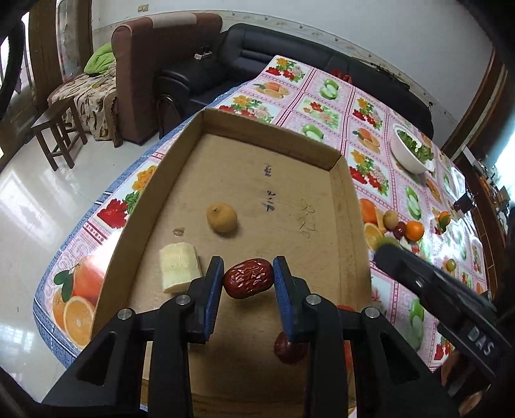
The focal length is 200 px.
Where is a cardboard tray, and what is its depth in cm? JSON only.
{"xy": [253, 166], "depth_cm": 23.9}
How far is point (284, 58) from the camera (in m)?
0.42
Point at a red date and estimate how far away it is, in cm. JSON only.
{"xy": [249, 277], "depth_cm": 10.6}
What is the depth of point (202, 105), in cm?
102.2
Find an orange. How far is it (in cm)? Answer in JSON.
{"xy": [414, 228], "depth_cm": 22.1}
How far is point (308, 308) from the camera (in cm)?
7.1
